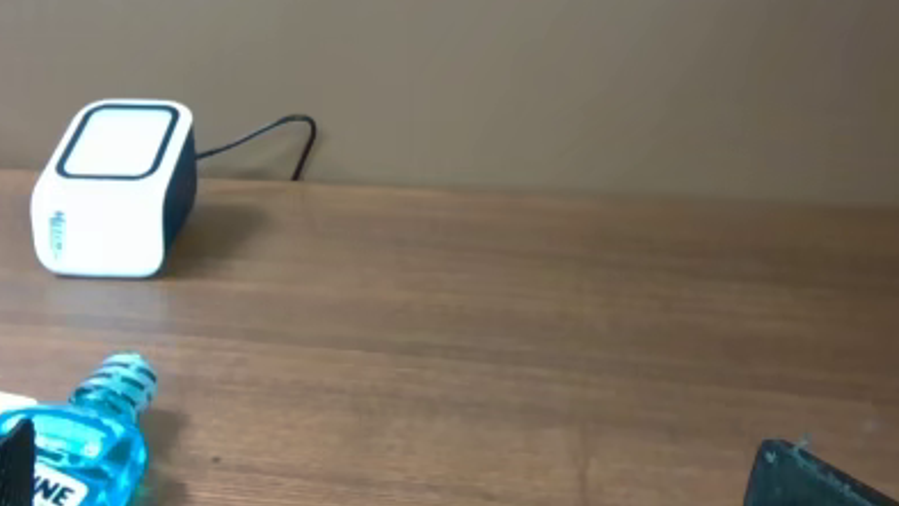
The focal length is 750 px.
<question>Sideways distance, fingertips to the bottle at (88, 436), in centimetres?</question>
<answer>12.6 cm left.</answer>
<question>Robot self-check: advance 12 cm in gripper direction; still short of the bottle at (88, 436)?</question>
<answer>Yes.</answer>
